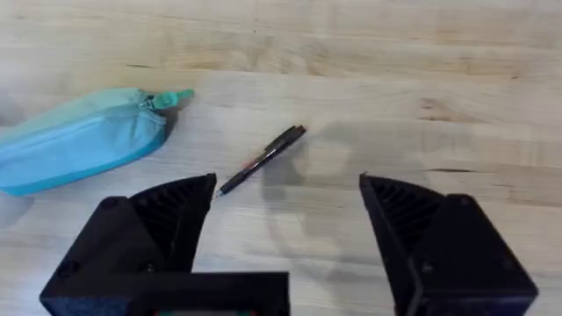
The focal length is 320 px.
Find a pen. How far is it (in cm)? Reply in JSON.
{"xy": [285, 140], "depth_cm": 38.8}
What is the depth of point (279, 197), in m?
0.40
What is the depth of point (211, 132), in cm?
40.4
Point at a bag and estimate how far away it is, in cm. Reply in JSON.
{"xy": [98, 132], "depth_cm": 33.2}
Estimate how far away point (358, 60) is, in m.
0.39
